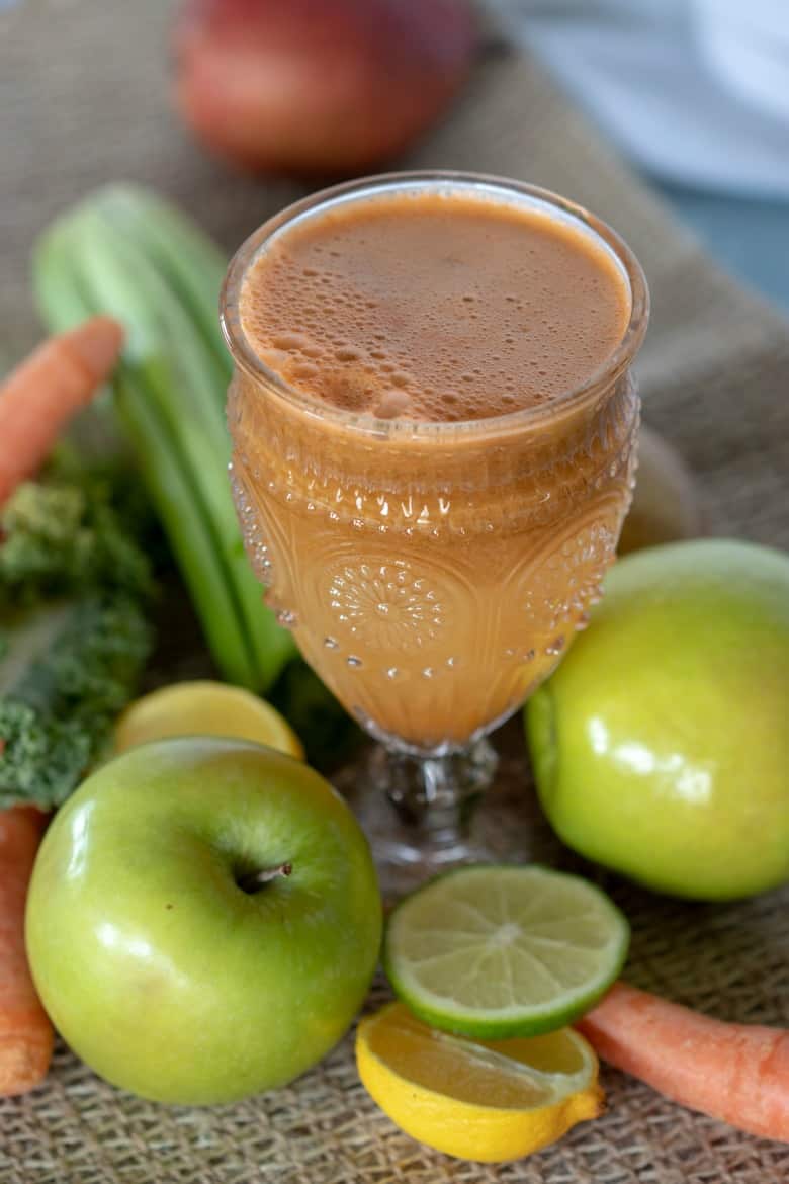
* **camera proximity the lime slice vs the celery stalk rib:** the lime slice
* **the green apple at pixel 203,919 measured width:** 77 mm
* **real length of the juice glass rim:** 88 mm
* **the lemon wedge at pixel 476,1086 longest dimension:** 52 mm
